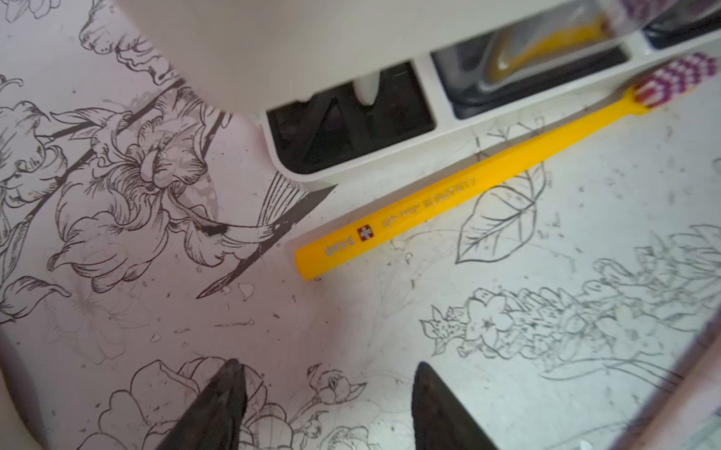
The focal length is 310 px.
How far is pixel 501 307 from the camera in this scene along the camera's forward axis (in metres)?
0.139

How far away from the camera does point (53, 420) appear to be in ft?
0.441

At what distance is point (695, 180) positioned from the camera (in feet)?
0.469

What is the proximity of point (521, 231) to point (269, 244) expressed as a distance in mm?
111

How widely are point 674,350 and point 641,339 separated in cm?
1.2

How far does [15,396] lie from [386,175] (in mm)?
201

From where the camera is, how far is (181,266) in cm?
14.0

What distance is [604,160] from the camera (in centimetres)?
14.4

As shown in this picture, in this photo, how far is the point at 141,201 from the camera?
0.465ft

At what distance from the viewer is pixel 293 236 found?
141mm

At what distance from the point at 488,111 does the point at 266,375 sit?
0.460ft

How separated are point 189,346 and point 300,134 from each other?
103 millimetres

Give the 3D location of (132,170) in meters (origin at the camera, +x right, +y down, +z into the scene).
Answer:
(-0.115, -0.026, 0.143)

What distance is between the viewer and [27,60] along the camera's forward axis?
0.147m

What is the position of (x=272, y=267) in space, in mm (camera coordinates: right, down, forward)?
(-41, 18, 140)

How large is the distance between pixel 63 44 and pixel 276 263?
0.165 metres

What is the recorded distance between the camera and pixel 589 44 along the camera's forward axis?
0.413 feet

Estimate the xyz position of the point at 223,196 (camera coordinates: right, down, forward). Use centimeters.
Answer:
(-6.6, -1.3, 14.2)
